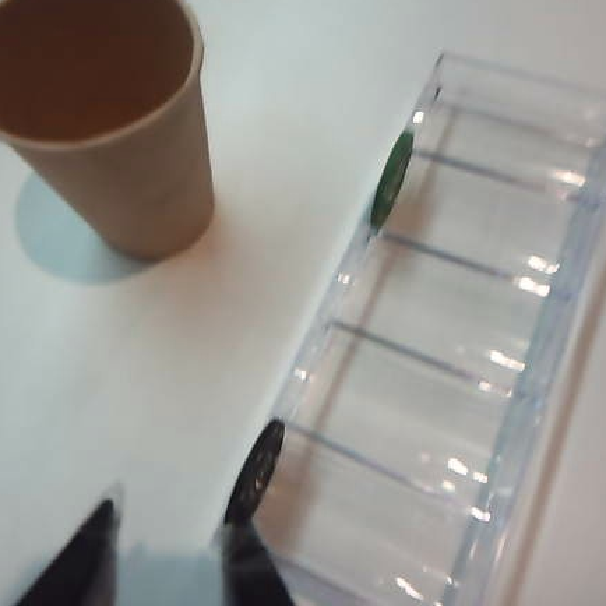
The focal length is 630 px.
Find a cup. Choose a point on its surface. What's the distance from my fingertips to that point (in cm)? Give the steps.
Where the fingertips would meet: pixel (170, 526), depth ≈ 9.5 cm
Cup: pixel (78, 69), depth ≈ 22.3 cm
Ahead = object depth - fingertip depth = 22.3 - 9.5 = 12.8 cm
Right of the fingertips ≈ -4.5 cm
Down from the fingertips ≈ -10.9 cm
Straight-line distance = sqrt(ahead^2 + right^2 + down^2) = sqrt(12.8^2 + (-4.5)^2 + (-10.9)^2) = 17.4 cm
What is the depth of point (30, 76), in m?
0.211
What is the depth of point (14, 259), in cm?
27.2
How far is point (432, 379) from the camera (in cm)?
22.5
